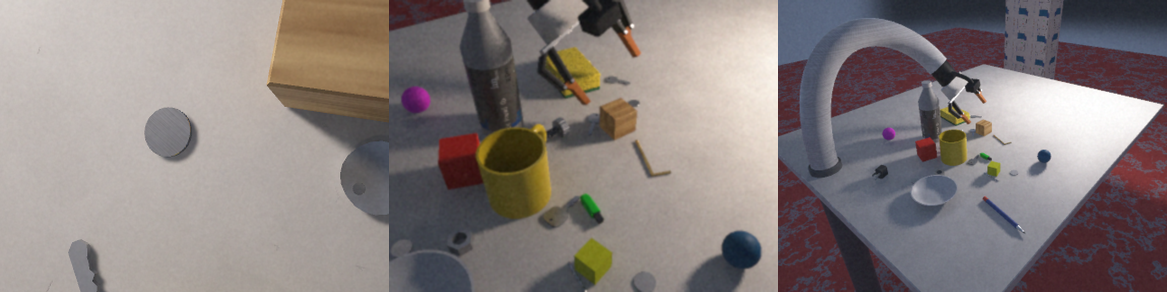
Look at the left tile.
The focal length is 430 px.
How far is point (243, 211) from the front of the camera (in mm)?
153

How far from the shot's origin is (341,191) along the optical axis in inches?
5.62

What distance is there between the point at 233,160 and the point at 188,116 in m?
0.02

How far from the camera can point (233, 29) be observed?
0.16 meters

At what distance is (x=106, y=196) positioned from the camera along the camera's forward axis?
17.1 cm

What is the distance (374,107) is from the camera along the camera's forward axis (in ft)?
0.38

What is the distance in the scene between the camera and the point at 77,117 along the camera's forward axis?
0.583 feet

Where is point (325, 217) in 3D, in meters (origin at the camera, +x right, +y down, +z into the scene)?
(0.044, 0.024, 0.144)

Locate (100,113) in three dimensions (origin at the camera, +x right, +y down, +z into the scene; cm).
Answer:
(-3.7, -1.3, 17.4)

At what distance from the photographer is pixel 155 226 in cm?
16.4

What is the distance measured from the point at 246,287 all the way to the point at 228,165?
43 mm

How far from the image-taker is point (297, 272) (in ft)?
0.48

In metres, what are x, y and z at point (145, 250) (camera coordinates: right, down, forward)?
(-0.018, 0.039, 0.164)

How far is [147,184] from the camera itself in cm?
16.6

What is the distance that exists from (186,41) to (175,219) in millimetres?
67
